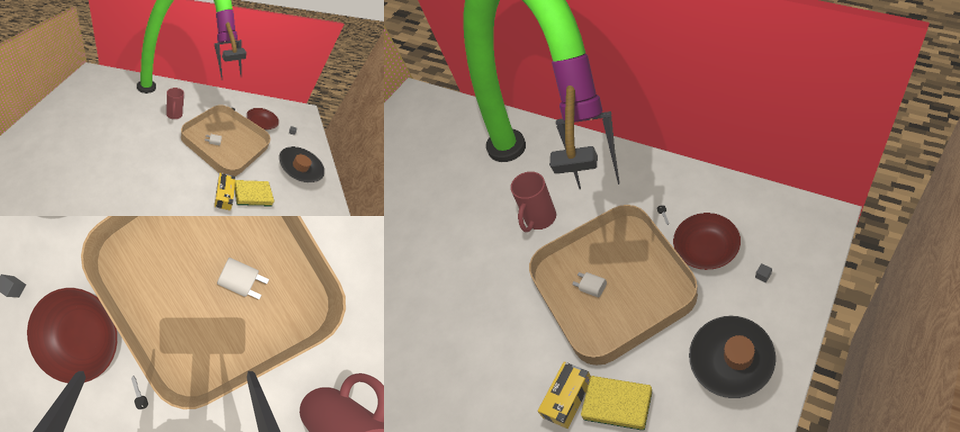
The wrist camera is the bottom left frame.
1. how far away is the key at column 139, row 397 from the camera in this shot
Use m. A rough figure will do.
Estimated at 0.35 meters.
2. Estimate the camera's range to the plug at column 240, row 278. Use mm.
Close to 294 millimeters.
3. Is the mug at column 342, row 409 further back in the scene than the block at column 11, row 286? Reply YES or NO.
NO.
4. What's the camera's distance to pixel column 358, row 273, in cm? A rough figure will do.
It's about 30 centimeters away.
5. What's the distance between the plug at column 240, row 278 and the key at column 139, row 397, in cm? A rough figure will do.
It's about 23 centimeters.
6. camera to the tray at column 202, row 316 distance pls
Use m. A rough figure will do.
It's about 0.33 meters away.
